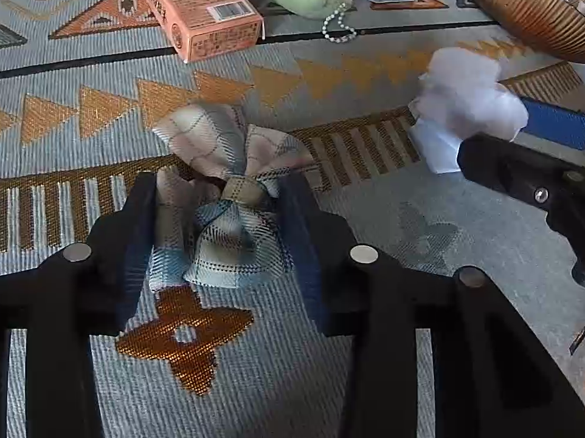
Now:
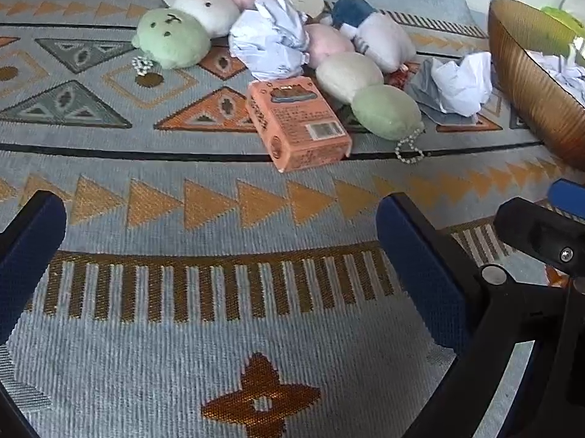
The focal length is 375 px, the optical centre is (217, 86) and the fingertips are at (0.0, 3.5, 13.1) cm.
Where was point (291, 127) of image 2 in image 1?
[190, 11]
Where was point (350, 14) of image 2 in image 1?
out of view
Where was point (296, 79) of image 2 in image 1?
out of view
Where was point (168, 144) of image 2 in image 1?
[63, 52]
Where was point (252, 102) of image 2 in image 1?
out of view
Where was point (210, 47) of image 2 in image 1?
out of view
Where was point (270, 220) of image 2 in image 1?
[175, 117]
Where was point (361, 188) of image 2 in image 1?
[282, 72]
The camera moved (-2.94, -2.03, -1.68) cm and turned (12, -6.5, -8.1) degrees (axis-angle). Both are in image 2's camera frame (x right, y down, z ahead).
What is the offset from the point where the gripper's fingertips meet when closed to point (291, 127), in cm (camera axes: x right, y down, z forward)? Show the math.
Match in image 1: (190, 11)
Lens distortion: small
Without the rotation = (190, 11) rotated by (-12, 6.5, 8.1) degrees = (238, 90)
Parallax in x = 238 - 291 = -53 px
Pixels from centre = 238 - 217 = 21 px
Depth = (focal length * move right - pixels from centre * move ahead) / parallax = (375 * (-2.94) - 21 * (-1.68)) / (-53) = (-1102.5 - (-35.28)) / (-53) = -1067.22 / (-53) = 20.1 cm
Right of the camera = (x - centre x) * depth / focal length = (291 - 217) * 20.1 / 375 = 4.0 cm
Down from the camera = (y - centre y) * depth / focal length = (127 - 86) * 20.1 / 375 = 2.2 cm
Offset = (right, down, depth) - fingertips = (4.0, 2.2, 20.1) - (0.0, 3.5, 13.1) = (4.0, -1.3, 7.0) cm
Between the fingers? no
